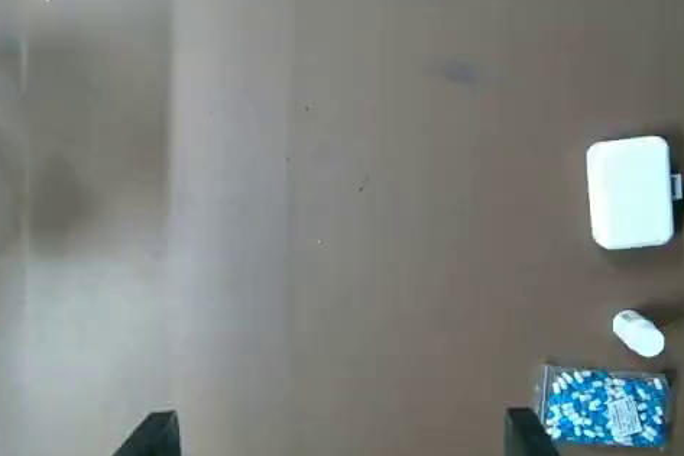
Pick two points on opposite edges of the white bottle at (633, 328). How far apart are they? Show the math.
True size: about 5.7 cm
Edges: (618, 313), (658, 352)
Size in pixels = sqrt((658 - 618)^2 + (352 - 313)^2) = 56 px
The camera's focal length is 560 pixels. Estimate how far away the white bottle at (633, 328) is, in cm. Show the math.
Distance from the camera = focal length * true size / size in pixels = 560 * 5.7 / 56 = 57.0 cm
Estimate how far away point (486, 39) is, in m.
0.567
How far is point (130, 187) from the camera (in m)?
0.608
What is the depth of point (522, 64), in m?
0.568
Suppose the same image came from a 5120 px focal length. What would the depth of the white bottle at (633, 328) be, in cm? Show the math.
Distance from the camera = focal length * true size / size in pixels = 5120 * 5.7 / 56 = 521.1 cm
